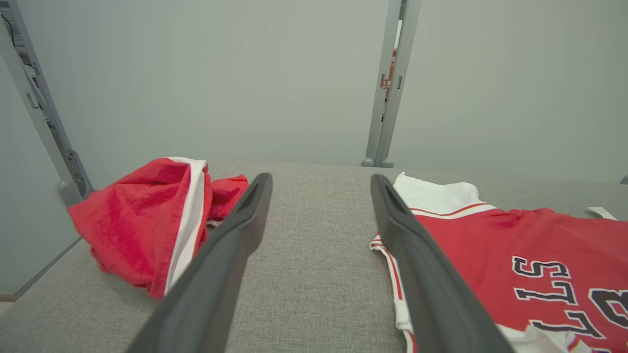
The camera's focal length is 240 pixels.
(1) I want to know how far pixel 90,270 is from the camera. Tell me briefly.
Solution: Estimated at 24.0 centimetres.
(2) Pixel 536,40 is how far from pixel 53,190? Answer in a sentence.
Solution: The distance is about 128.9 centimetres.
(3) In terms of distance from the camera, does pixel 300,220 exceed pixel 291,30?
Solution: no
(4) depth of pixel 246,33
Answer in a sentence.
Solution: Pixel 246,33 sits about 61.8 centimetres away.
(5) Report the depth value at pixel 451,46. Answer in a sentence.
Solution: The depth is 62.8 centimetres.
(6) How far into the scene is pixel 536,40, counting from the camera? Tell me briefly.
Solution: 61.3 centimetres or so.
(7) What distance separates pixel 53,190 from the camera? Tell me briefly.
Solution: Close to 53.8 centimetres.
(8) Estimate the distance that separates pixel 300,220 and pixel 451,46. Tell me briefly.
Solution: Estimated: 63.5 centimetres.
